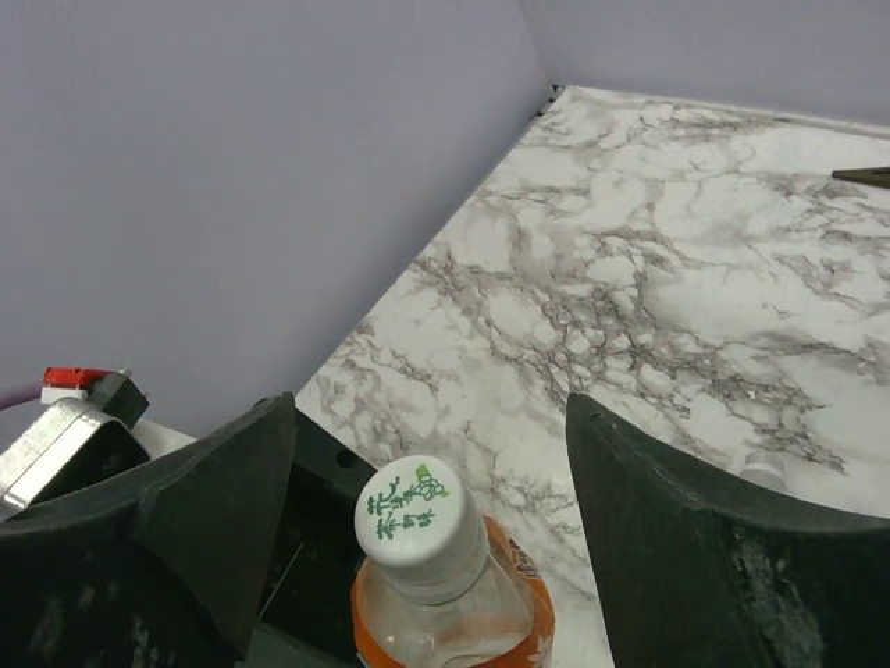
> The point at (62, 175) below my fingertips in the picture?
nope
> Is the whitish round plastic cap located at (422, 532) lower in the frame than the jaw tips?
yep
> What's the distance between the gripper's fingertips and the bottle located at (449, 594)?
0.048 m
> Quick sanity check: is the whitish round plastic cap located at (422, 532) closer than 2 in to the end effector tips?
yep
